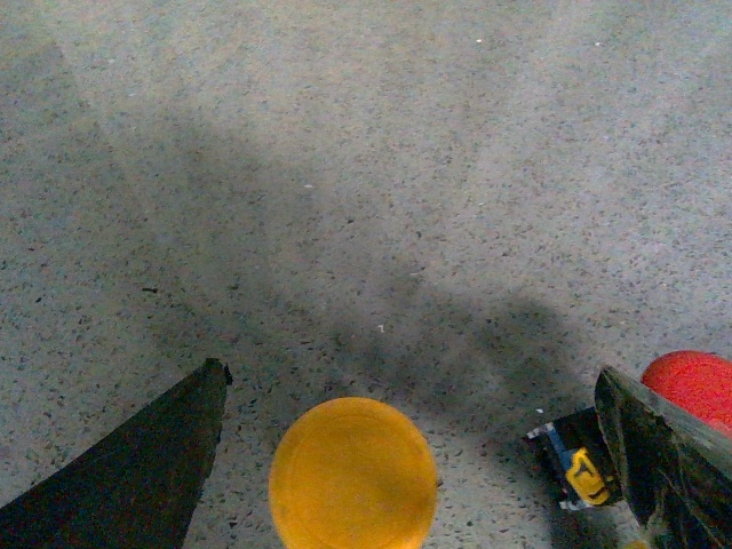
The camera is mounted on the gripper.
### what is distance of the red button at column 692, row 388 to the camera
11.7 cm

### Tell me how far into the scene the yellow button at column 352, row 474 sits, measured from the camera.
9.8 cm

### how far away is the point at column 694, row 165 from the camera in this shot
27.6 cm

### how far the yellow button at column 352, row 474 from the red button at column 692, row 388
9.0 cm

### Can you tell how far the point at column 248, row 480 is from the camera?
16.6 cm

### Which is closer: the point at column 703, row 98, the point at column 287, row 316?
The point at column 287, row 316

### What's the camera depth reading for the point at column 398, row 119?
27.5 cm

### In the actual world, the point at column 398, row 119 is how far from the point at column 703, row 98?
22.0 cm

